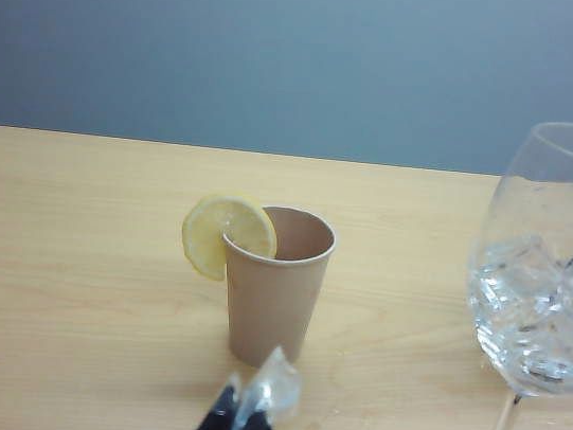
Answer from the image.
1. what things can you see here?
i can see a paper cup with a lemon slice on its rim, a stemmed glass with ice in it, and the gripper tips holding something clear, all over a wooden table.
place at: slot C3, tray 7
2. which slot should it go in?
slot C3
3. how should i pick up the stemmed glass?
gently, keeping it upright
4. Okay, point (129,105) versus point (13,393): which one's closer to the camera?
point (13,393)
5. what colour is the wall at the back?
the wall is a greyish blue.
